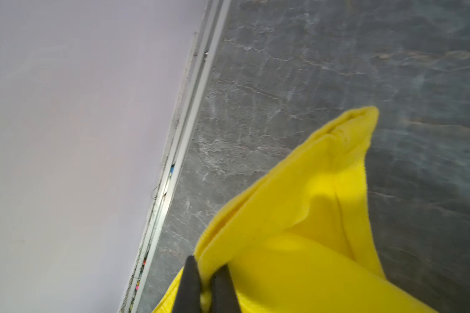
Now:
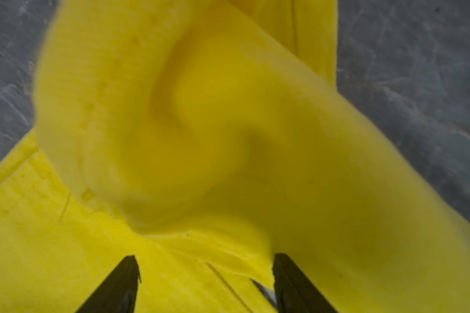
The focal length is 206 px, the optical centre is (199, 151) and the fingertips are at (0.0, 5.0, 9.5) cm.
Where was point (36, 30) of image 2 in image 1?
[209, 186]
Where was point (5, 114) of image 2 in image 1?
[198, 224]
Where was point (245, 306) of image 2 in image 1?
out of view
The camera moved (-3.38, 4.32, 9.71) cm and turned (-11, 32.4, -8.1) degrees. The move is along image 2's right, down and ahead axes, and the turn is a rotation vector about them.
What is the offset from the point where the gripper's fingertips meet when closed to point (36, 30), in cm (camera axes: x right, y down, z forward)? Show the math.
In image 1: (209, 186)
Lens distortion: small, but non-square pixels can throw off triangulation
Estimated depth ≈ 10.3 cm
Right of the camera ≈ -8.2 cm
Down from the camera ≈ -5.7 cm
Offset = (right, down, depth) - fingertips = (-8.2, -5.7, 10.3) - (0.0, 5.0, 9.5) = (-8.2, -10.7, 0.8) cm
Between the fingers? no
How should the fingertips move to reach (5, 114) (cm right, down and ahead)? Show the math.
In image 1: (198, 224)
Lens distortion: small, but non-square pixels can throw off triangulation
Estimated depth ≈ 11.1 cm
Right of the camera = (x - centre x) × depth / focal length = (5 - 199) × 11.1 / 206 = -10.5 cm
Down from the camera = (y - centre y) × depth / focal length = (114 - 151) × 11.1 / 206 = -2.0 cm
Offset = (right, down, depth) - fingertips = (-10.5, -2.0, 11.1) - (0.0, 5.0, 9.5) = (-10.5, -7.0, 1.6) cm
Between the fingers? no
